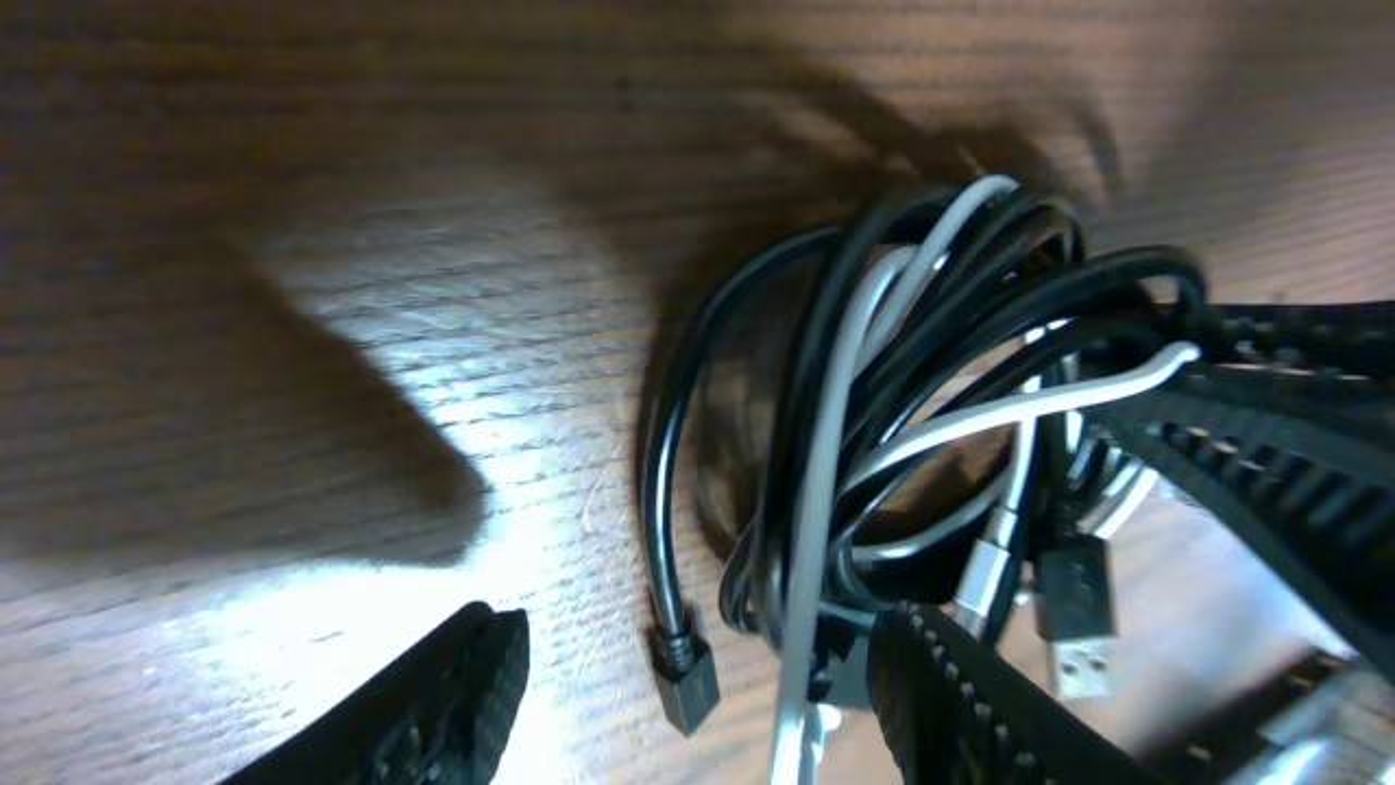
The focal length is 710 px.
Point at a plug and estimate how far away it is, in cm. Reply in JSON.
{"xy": [1077, 631], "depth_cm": 14.8}
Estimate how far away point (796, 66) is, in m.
0.090
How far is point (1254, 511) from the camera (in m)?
0.121
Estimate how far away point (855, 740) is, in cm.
19.3
